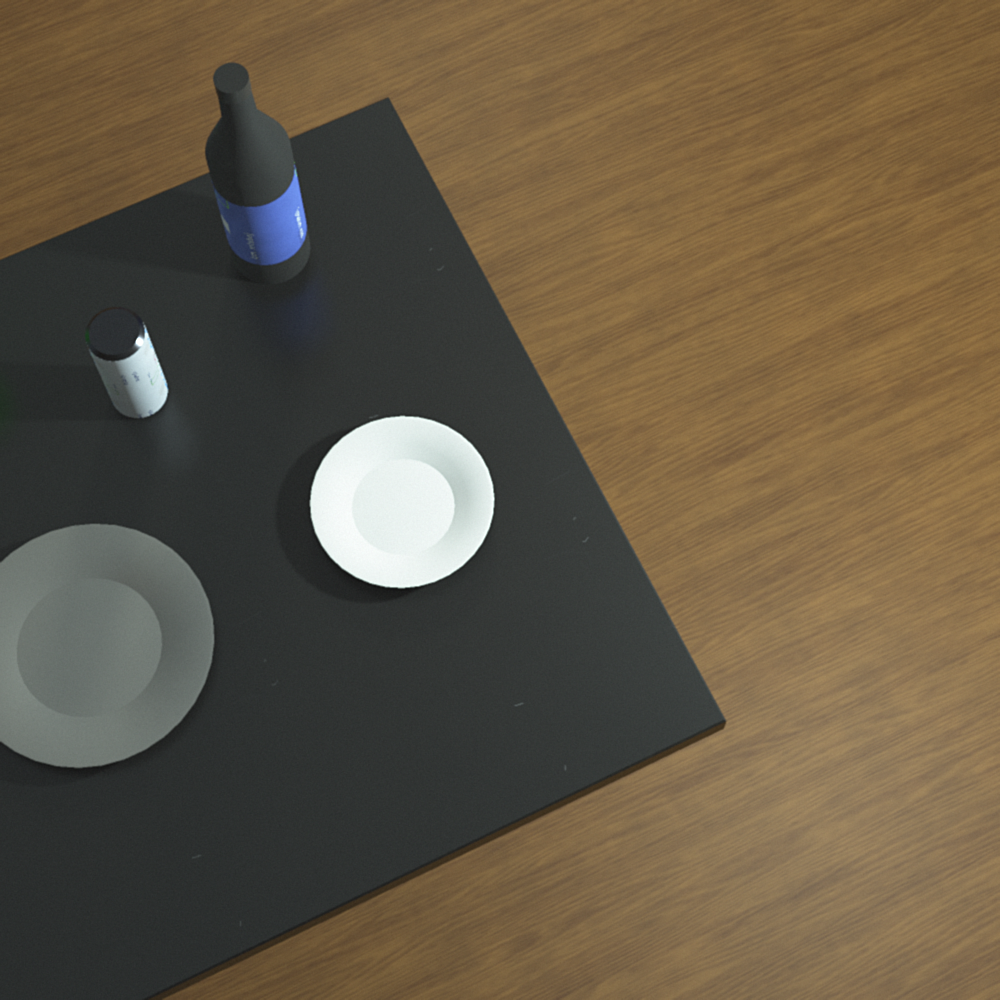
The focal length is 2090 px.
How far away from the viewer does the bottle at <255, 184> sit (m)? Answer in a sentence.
I'd estimate 1.84 metres.
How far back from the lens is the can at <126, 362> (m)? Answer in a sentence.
The depth is 1.85 metres.
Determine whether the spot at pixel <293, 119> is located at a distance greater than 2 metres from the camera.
yes
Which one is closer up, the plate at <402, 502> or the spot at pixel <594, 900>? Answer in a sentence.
The plate at <402, 502> sits closer.
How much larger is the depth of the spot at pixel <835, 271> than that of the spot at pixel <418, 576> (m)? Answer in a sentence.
The spot at pixel <835, 271> is 0.89 metres farther back.
